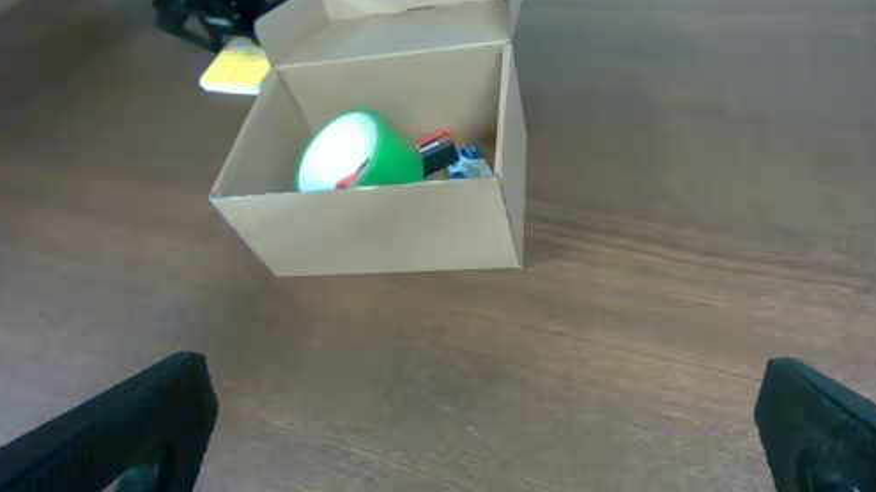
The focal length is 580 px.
In the left-right direction, how far is the green roll from the fingers (inches)? Roughly is fine. Answer in JSON. Use signs: + is right.
Answer:
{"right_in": -4}
What is the remaining forward travel for the fingers to reach the green roll (inches)? Roughly is fine. Answer in JSON.
Answer:
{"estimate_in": 12}
